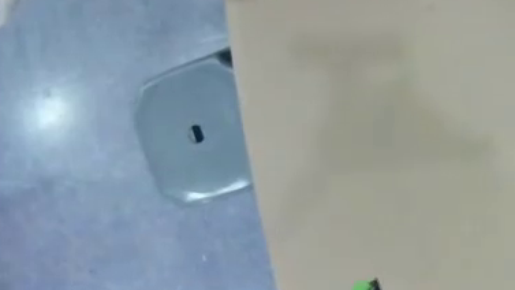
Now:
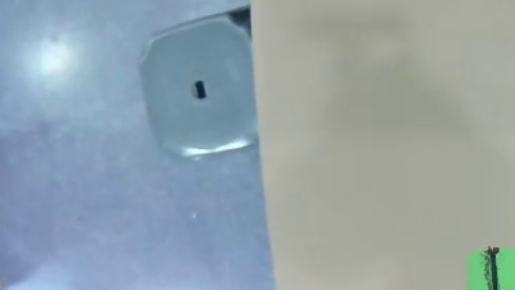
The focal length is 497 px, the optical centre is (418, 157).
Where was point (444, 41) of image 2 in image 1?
[429, 66]
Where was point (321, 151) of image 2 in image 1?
[317, 189]
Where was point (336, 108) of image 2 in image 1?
[328, 145]
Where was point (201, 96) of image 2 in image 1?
[199, 140]
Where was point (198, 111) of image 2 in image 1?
[197, 155]
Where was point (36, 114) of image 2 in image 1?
[37, 170]
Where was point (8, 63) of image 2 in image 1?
[5, 122]
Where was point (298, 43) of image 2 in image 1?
[282, 82]
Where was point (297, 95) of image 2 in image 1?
[286, 135]
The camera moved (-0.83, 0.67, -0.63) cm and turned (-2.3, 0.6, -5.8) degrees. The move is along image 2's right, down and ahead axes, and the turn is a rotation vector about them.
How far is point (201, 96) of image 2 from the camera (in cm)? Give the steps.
In image 1: (199, 140)
Lens distortion: too large to triangulate
Depth by eye: about 89.9 cm
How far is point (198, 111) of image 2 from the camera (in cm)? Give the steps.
In image 1: (197, 155)
Lens distortion: too large to triangulate
Depth by eye: about 89.9 cm
